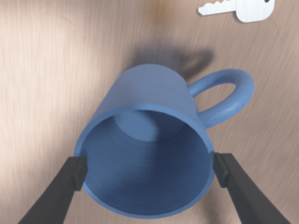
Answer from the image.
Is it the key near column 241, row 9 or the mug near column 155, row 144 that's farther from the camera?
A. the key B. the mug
B
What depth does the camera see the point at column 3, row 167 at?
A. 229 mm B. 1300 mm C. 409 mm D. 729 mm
A
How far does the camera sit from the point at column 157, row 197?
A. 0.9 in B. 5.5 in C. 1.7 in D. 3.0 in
B
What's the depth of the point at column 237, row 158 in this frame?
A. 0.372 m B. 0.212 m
B
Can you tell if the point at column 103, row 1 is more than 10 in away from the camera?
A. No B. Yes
A
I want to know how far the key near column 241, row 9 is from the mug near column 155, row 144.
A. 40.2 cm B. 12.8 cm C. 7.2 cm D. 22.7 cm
B
